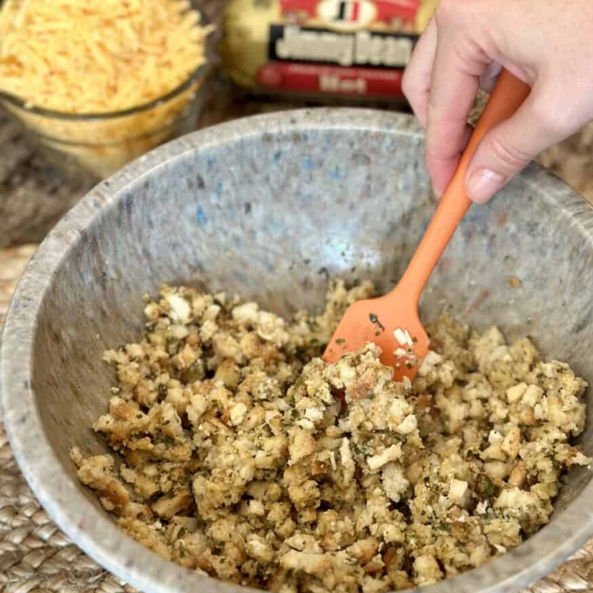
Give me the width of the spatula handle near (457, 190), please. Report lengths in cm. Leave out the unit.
1.3

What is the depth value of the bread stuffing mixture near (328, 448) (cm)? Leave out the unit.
56.7

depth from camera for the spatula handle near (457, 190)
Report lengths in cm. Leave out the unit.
59.3

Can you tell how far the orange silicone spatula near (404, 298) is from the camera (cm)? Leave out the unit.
61.0

